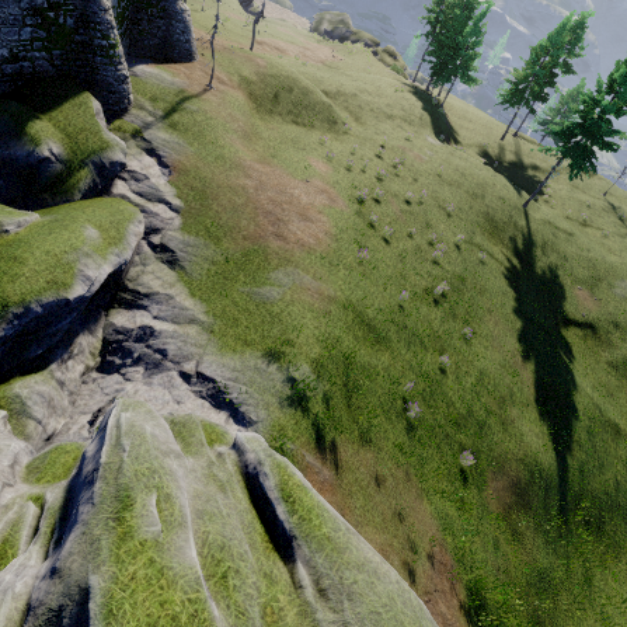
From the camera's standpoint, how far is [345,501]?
14459 millimetres

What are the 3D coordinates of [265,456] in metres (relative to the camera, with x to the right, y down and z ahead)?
(-0.69, 2.05, 6.87)

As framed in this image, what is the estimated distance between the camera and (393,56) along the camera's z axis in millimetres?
57091

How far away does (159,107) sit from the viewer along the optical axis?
79.1ft

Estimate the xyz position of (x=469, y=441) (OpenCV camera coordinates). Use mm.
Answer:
(6897, 5505, 20561)

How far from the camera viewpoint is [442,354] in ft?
74.1

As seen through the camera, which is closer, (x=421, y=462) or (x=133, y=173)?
(x=421, y=462)

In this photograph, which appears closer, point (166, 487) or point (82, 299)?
point (166, 487)

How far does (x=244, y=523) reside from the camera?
19.1 feet

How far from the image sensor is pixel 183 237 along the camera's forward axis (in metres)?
19.6

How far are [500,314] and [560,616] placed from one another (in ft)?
47.3

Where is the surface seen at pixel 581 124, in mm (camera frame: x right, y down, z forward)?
(19328, -13709, 30864)

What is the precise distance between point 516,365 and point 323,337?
46.6 ft

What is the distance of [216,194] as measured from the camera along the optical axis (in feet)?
70.2

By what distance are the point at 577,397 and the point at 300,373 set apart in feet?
61.2

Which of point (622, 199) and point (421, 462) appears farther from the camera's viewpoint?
point (622, 199)

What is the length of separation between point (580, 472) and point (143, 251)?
2338 centimetres

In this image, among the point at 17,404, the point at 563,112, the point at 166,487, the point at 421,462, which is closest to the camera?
the point at 166,487

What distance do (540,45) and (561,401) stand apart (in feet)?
119

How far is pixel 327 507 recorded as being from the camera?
236 inches

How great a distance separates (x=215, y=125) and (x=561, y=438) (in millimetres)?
25173

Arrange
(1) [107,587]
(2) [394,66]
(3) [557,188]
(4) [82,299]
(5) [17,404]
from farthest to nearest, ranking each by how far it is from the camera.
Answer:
(2) [394,66], (3) [557,188], (4) [82,299], (5) [17,404], (1) [107,587]

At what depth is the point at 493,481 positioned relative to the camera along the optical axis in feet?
66.9
